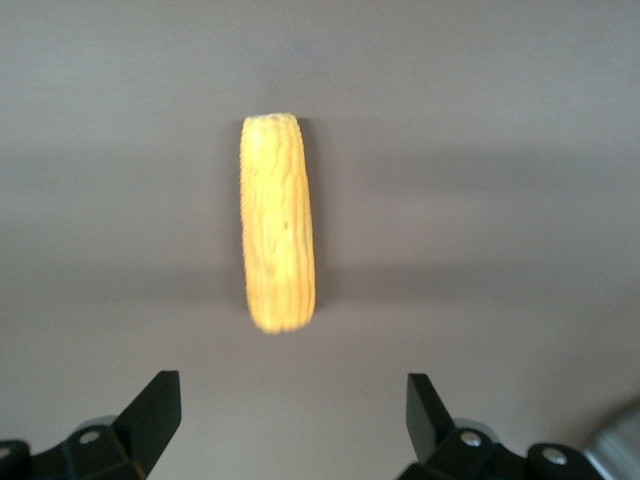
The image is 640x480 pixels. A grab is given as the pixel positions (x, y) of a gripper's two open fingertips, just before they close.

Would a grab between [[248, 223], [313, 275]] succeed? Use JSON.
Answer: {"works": false, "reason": "too_narrow"}

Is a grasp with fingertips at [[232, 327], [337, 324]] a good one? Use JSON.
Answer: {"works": false, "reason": "slips"}

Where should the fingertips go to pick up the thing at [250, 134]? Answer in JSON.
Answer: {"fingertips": [[232, 222], [328, 221]]}

